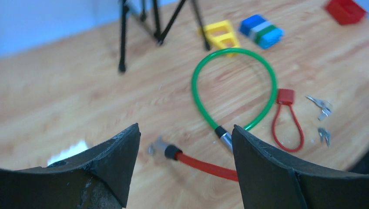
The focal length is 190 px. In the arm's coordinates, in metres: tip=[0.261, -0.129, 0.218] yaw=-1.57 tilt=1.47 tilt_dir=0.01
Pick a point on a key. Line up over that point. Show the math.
Key: pixel (319, 103)
Going straight down, the gripper lands at: (188, 182)
Offset right in the image ~ 0.286 m
Offset up in the image ~ 0.163 m
Image right, in the arm's axes = (cos(yaw), sin(yaw)) = (cos(-1.57), sin(-1.57)) = (0.001, -1.000)
Image up, in the arm's axes = (-sin(yaw), cos(yaw)) = (1.000, 0.001)
Move = offset right * image right + offset up * image up = 0.286 * (0.001, -1.000) + 0.163 * (1.000, 0.001) = (0.163, -0.286) m
New position = tip + move = (0.261, -0.129) + (0.163, -0.286) = (0.424, -0.415) m
Length of the move = sqrt(0.163**2 + (-0.286)**2) = 0.329 m
Lined up already (within 0.02 m)? 0.329 >= 0.02, so no
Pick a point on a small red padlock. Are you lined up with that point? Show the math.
Small red padlock: pixel (285, 97)
Going straight down, the gripper lands at: (188, 182)
Offset right in the image ~ 0.206 m
Offset up in the image ~ 0.167 m
Image right, in the arm's axes = (cos(yaw), sin(yaw)) = (cos(-1.57), sin(-1.57)) = (0.001, -1.000)
Image up, in the arm's axes = (-sin(yaw), cos(yaw)) = (1.000, 0.001)
Move = offset right * image right + offset up * image up = 0.206 * (0.001, -1.000) + 0.167 * (1.000, 0.001) = (0.167, -0.206) m
New position = tip + move = (0.261, -0.129) + (0.167, -0.206) = (0.428, -0.335) m
Length of the move = sqrt(0.167**2 + (-0.206)**2) = 0.265 m
Lined up (within 0.02 m)? 0.265 >= 0.02, so no
